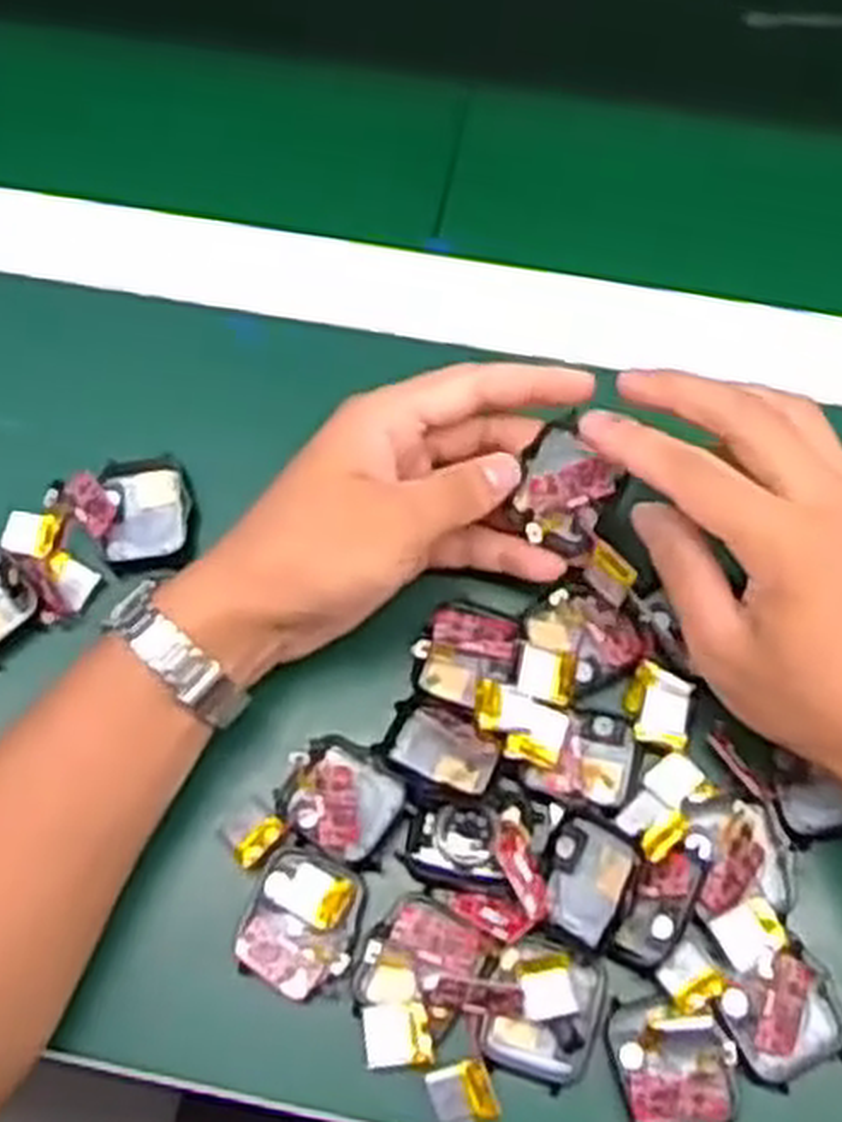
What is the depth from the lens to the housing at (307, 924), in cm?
44.6
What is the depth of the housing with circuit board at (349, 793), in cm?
46.0
